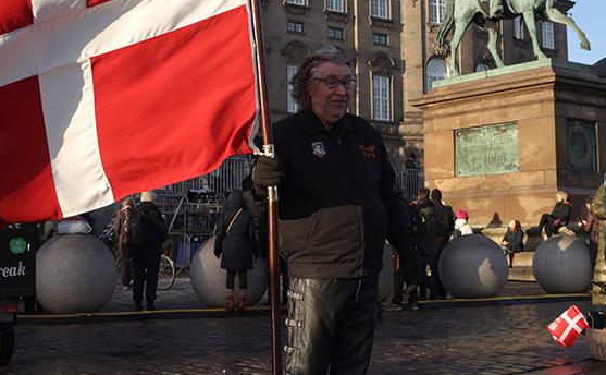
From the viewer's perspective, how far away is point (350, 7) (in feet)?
180

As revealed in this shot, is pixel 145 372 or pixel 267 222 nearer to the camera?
pixel 267 222

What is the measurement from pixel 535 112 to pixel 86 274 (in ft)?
36.1

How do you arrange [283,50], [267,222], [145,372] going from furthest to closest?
[283,50], [145,372], [267,222]

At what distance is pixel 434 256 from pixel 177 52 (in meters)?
10.9

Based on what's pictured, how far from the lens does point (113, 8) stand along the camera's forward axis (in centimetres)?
441

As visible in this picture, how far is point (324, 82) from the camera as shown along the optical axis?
13.9 ft

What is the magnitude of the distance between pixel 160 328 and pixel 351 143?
24.2 feet

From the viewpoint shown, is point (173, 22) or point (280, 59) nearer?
point (173, 22)

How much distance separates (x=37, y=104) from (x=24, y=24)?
1.22 ft

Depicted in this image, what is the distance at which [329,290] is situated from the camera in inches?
164

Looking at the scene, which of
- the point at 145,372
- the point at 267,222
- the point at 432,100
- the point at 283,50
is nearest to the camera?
the point at 267,222

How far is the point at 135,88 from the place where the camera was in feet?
14.2

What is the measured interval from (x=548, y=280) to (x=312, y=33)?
130ft

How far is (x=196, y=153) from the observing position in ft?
13.5

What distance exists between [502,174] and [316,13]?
34611mm

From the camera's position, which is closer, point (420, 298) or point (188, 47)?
point (188, 47)

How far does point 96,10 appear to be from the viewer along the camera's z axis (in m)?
4.42

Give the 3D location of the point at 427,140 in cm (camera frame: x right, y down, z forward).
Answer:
(286, -110, 2258)

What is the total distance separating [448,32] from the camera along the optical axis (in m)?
25.2

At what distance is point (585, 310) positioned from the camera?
1308 centimetres

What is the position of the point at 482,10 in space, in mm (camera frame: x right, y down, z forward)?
(4338, -4280, 23482)

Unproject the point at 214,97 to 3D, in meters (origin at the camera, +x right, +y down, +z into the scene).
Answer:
(-0.38, -0.39, 4.22)
